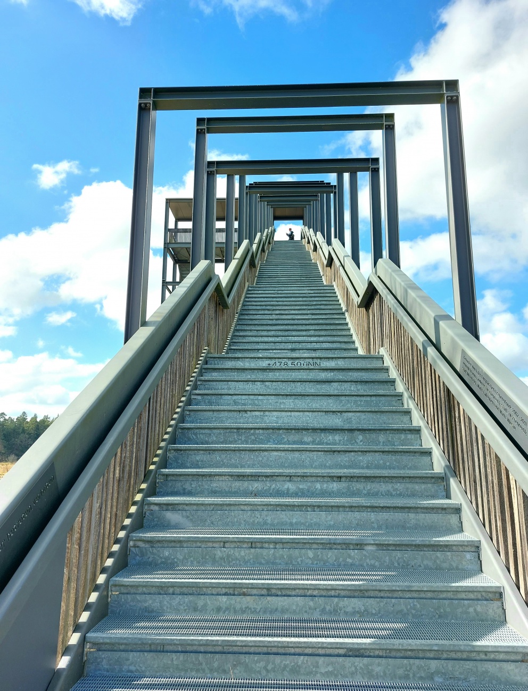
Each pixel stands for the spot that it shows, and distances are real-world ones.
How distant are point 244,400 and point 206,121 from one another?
352cm

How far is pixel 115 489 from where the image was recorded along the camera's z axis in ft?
7.64

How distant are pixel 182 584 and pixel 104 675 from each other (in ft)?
1.45

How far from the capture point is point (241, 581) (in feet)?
7.27

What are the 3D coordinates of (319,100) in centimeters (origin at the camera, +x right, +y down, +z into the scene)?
(45, -200, 413)

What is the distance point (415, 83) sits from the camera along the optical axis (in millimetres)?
3832

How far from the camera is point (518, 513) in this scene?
2.07m

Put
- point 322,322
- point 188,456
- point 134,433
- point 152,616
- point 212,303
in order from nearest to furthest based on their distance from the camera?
1. point 152,616
2. point 134,433
3. point 188,456
4. point 212,303
5. point 322,322

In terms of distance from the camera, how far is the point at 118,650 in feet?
6.40

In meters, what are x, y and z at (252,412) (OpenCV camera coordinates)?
(-0.08, 0.47, 3.55)

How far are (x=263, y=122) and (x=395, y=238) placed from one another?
190cm

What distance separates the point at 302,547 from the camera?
242 centimetres

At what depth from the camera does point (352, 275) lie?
5855 millimetres

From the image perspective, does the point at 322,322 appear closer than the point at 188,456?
No

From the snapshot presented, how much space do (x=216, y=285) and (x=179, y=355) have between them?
148cm

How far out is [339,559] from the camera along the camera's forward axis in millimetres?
2404

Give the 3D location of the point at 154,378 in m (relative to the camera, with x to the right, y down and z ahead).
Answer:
(-0.60, 0.18, 2.76)

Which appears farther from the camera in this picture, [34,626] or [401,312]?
[401,312]

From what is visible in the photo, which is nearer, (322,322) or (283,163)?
(322,322)

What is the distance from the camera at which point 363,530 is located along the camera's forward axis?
8.36 ft

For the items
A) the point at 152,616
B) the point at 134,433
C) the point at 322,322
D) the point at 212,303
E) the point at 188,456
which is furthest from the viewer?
the point at 322,322

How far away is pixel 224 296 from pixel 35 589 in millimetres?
4001

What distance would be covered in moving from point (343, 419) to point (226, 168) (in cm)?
577
